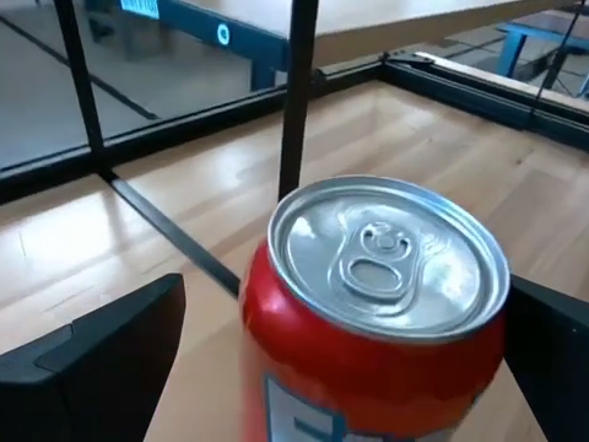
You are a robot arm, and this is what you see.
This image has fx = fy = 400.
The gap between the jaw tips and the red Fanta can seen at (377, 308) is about 0.032m.
